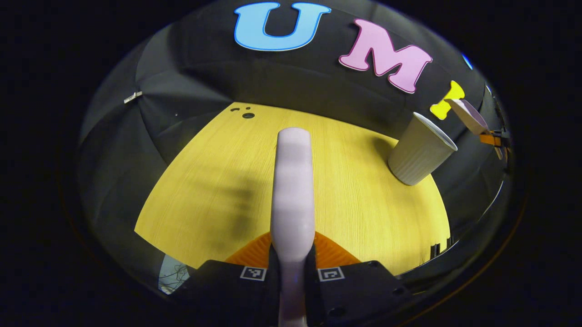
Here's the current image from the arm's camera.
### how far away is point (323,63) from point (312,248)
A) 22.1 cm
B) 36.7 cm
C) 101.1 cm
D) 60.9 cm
D)

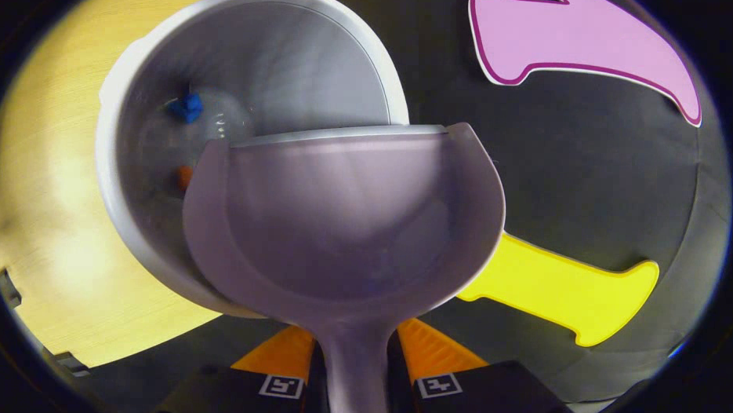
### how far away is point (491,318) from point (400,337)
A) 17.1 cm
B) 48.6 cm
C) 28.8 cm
C)

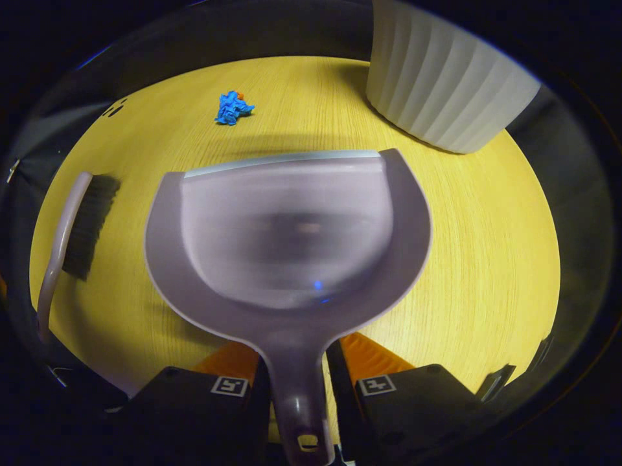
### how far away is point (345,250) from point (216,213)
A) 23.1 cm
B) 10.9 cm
B)

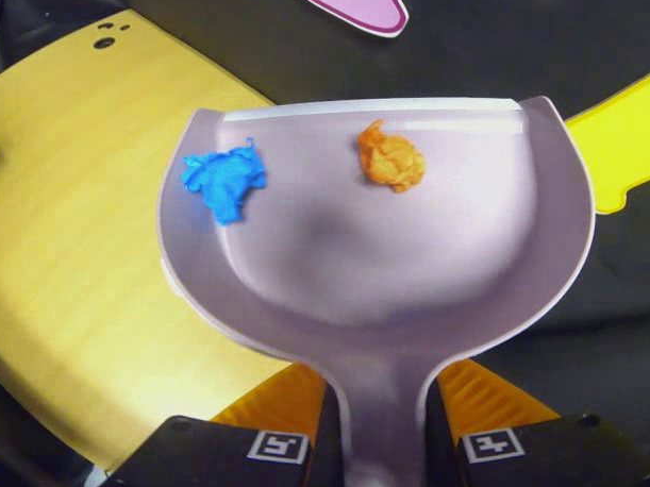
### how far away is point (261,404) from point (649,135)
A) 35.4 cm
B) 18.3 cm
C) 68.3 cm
A)

